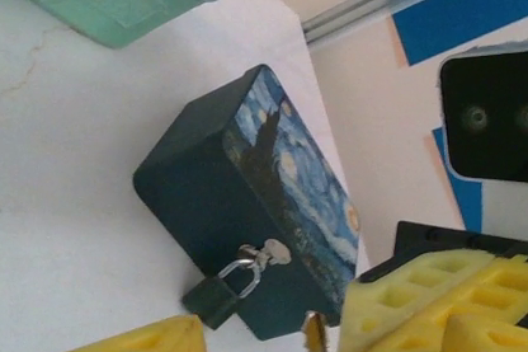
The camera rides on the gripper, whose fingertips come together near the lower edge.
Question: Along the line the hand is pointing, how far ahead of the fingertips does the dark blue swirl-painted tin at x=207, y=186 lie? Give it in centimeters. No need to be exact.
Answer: Roughly 20 cm ahead of the tips.

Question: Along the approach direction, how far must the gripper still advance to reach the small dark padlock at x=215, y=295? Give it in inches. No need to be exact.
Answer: About 7 in, forward only.

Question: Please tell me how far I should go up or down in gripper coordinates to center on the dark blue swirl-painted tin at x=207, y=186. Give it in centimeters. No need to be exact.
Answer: It's 8 cm down.

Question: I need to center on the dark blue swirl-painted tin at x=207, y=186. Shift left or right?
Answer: The dark blue swirl-painted tin at x=207, y=186? left.

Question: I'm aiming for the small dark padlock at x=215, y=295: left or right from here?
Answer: That's left.

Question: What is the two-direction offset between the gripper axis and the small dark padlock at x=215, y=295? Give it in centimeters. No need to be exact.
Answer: Move the gripper 7 cm left and 15 cm down.

